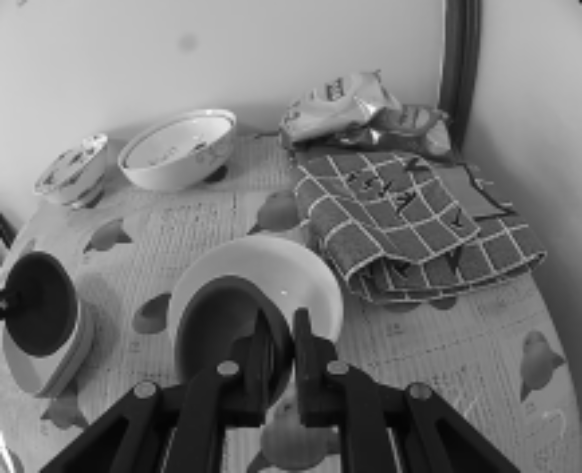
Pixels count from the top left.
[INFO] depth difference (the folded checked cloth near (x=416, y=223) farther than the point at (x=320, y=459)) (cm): 11.3
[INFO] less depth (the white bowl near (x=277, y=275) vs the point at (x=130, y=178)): white bowl near (x=277, y=275)
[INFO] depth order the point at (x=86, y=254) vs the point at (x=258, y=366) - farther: point at (x=86, y=254)
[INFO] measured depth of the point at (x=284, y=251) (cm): 21.1
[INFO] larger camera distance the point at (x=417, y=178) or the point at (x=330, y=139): point at (x=330, y=139)
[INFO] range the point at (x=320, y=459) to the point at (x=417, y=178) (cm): 29.6
